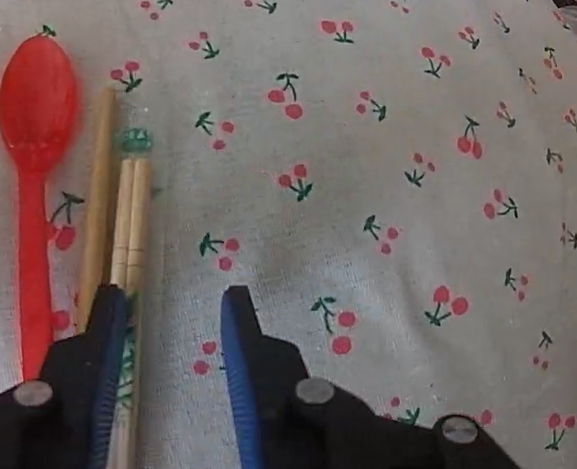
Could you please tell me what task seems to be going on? The gripper seems to be reaching down to pick up one of the utensils lying on the cloth.
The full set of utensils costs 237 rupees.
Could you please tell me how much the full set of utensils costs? 237 rupees
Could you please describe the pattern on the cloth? The cloth is pale with small red cherries and green stems and leaves scattered over it.
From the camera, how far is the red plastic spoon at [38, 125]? around 13.0 cm
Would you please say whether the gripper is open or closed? The gripper is open, with a clear gap between its fingers.
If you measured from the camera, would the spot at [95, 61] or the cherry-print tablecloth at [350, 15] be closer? the spot at [95, 61]
